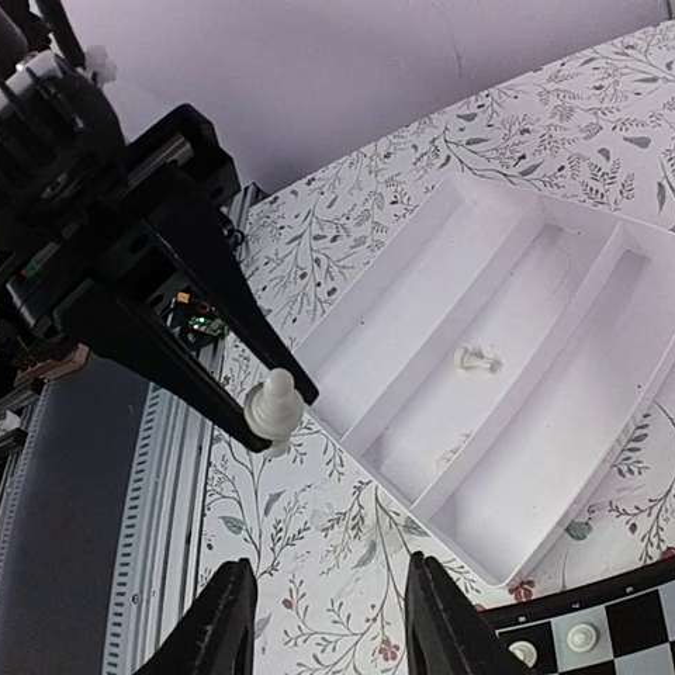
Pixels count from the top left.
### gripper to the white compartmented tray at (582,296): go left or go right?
right

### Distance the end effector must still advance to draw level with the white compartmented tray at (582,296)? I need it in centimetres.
approx. 23 centimetres

